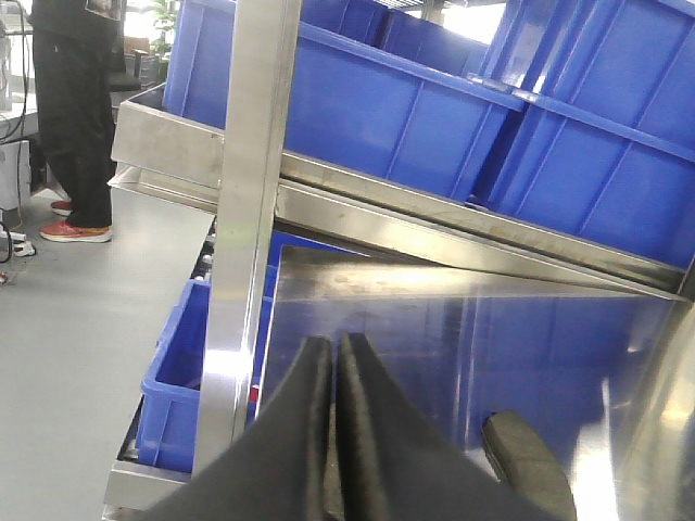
which is nearer, point (130, 337) or point (93, 226)
=> Point (130, 337)
So how far is point (621, 242) from point (87, 401)?
=> 1305 mm
From this vantage point, how far off is point (403, 189)?
=> 667 mm
how far away is point (87, 401) from the camera in this shot
=> 1420 mm
When you look at this photo, can you tell me which of the two, point (209, 363) or point (621, 242), is positioned farther away from the camera that took it?
=> Point (621, 242)
Determine the distance from point (209, 363) to point (403, 189).
=> 324 mm
What's the depth of point (674, 459) in this frame?
=> 389 mm
